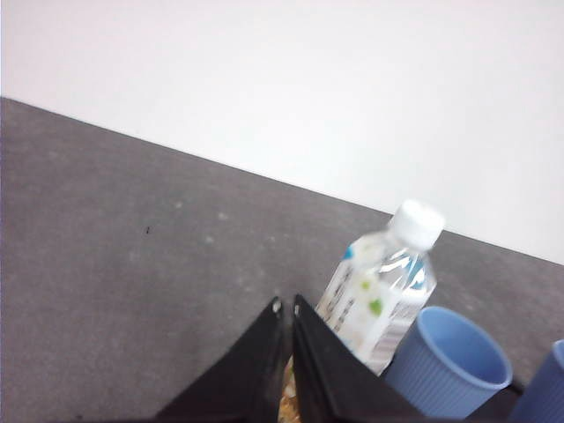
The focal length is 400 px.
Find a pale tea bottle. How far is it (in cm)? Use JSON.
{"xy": [381, 282], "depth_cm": 25.4}
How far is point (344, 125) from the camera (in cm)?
76.6
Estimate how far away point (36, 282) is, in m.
0.37
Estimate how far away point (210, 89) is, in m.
0.69
